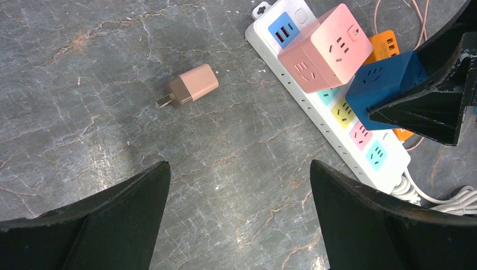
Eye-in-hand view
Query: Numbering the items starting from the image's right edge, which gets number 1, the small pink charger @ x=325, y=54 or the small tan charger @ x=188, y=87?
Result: the small pink charger
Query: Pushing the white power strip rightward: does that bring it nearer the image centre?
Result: no
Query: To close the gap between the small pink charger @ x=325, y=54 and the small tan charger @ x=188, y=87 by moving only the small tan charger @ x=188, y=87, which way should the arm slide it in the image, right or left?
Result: right
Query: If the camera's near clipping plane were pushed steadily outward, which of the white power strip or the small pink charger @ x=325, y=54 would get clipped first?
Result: the small pink charger
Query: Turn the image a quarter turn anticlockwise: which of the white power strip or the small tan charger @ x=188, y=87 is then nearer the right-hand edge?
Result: the white power strip
